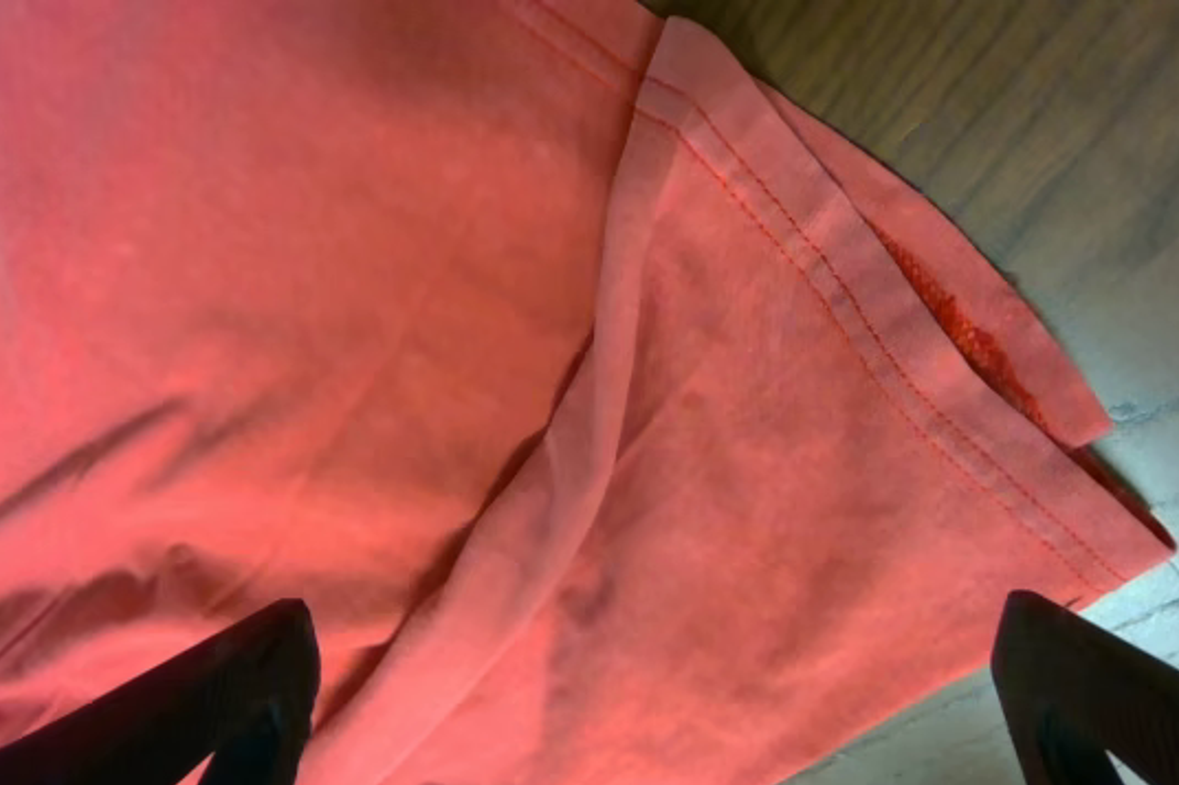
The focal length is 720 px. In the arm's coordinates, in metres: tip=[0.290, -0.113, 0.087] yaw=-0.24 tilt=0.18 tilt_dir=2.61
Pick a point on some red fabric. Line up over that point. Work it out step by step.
Red fabric: pixel (452, 348)
Where the gripper would land: (715, 397)
Offset right in the picture ≈ -0.073 m
Offset up in the picture ≈ 0.006 m
Picture right, in the arm's axes = (cos(yaw), sin(yaw)) = (cos(-0.24), sin(-0.24)) = (0.971, -0.238)
Picture up, in the arm's axes = (-sin(yaw), cos(yaw)) = (0.238, 0.971)
Move = offset right × picture right + offset up × picture up = -0.073 × (0.971, -0.238) + 0.006 × (0.238, 0.971) = (-0.069, 0.023) m
Goal = tip + move = (0.290, -0.113) + (-0.069, 0.023) = (0.221, -0.090) m
Distance to move = √((-0.069)² + 0.023²) = 0.073 m
Lined up before the move (within 0.02 m)? 0.073 ≥ 0.02, so no
